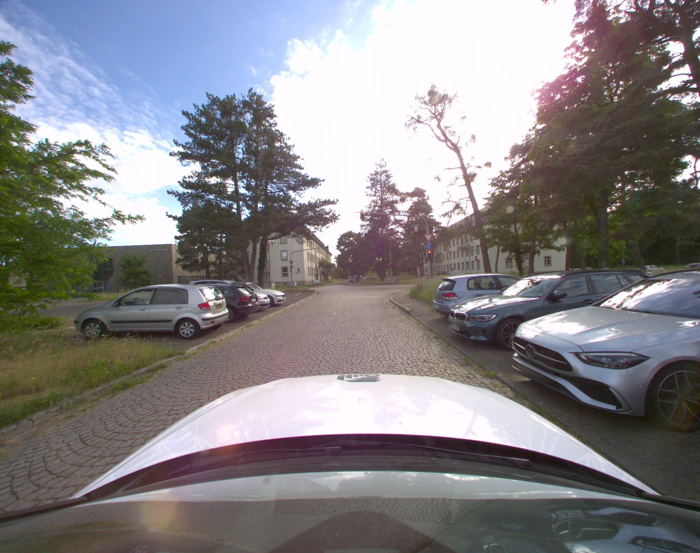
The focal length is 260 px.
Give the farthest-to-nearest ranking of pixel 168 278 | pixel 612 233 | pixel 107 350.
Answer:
pixel 168 278 > pixel 612 233 > pixel 107 350

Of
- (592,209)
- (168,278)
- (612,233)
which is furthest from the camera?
(168,278)

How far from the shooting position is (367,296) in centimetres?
1972

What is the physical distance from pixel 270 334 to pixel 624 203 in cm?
2409

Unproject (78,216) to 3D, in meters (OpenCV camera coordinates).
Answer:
(-8.95, -1.88, 8.48)

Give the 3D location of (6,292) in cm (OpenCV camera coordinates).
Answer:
(-939, 46, 706)

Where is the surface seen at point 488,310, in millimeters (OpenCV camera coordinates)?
(2714, 718, 5338)

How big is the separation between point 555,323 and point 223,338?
780cm

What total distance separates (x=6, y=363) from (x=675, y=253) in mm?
114112

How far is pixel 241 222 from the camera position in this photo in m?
23.4

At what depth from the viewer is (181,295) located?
7.33m

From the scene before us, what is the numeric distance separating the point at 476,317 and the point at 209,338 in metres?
6.97

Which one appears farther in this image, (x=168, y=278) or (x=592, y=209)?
(x=168, y=278)

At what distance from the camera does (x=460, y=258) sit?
72.5 metres

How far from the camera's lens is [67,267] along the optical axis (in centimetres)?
773

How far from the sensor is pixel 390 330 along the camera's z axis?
7367 millimetres

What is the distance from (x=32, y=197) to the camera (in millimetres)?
7325

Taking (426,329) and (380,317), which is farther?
(380,317)

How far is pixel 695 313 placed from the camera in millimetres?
2859

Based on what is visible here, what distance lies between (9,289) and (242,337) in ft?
22.4

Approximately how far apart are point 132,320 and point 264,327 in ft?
11.5

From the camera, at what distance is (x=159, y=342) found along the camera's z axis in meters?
6.86
